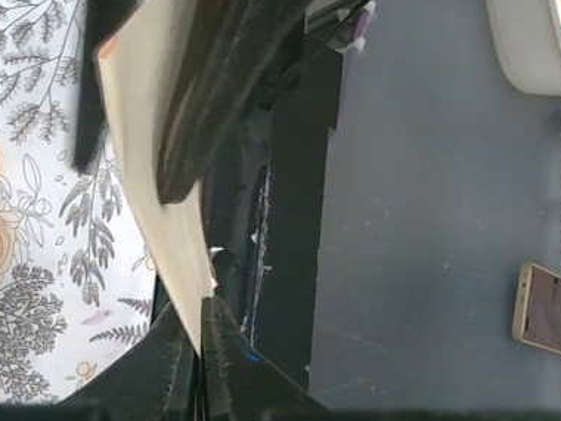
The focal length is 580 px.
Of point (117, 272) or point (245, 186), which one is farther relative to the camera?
point (245, 186)

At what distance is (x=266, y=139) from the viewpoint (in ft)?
1.351

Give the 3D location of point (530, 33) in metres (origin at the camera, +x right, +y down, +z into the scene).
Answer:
(0.233, -0.166, 0.584)

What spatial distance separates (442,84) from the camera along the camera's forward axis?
0.563 metres

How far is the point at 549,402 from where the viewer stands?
0.638 metres

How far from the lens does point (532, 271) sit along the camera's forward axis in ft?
1.991

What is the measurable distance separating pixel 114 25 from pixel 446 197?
0.491 metres

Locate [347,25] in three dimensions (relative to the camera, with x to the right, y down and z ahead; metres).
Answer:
(0.052, -0.147, 0.478)

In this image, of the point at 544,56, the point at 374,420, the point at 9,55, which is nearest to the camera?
the point at 374,420

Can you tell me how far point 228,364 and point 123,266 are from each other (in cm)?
24.9

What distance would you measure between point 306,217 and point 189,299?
0.314 metres

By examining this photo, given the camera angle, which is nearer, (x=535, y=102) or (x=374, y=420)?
(x=374, y=420)

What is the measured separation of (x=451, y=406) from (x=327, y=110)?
0.927 ft

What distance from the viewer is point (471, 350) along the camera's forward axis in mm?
551

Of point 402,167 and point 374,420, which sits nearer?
point 374,420

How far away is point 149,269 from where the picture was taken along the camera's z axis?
33.8 cm

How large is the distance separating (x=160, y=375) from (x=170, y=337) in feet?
0.063

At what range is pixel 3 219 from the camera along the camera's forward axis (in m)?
0.286

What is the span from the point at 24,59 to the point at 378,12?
315 millimetres

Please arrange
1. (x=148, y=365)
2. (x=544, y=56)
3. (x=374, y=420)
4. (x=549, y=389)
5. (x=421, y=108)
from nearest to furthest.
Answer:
1. (x=374, y=420)
2. (x=148, y=365)
3. (x=421, y=108)
4. (x=544, y=56)
5. (x=549, y=389)

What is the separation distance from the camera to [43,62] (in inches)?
12.21

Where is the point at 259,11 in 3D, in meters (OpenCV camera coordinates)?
(-0.004, -0.032, 0.094)

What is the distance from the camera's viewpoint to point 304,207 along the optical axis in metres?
0.428
